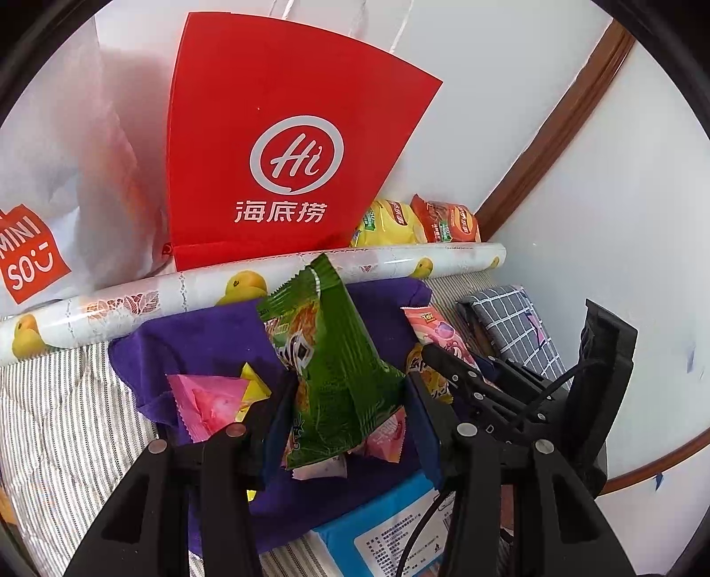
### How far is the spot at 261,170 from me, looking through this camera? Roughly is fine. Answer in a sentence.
Measured from the camera, the spot at 261,170 is 21 centimetres away.

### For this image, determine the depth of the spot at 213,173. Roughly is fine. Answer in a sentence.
The distance between the lens and the spot at 213,173 is 19 centimetres.

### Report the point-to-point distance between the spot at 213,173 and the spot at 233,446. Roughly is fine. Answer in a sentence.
Going straight from the spot at 213,173 to the spot at 233,446 covers 21 centimetres.

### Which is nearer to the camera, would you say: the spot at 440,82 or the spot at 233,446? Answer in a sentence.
In the depth comparison of the spot at 440,82 and the spot at 233,446, the closer one is the spot at 233,446.

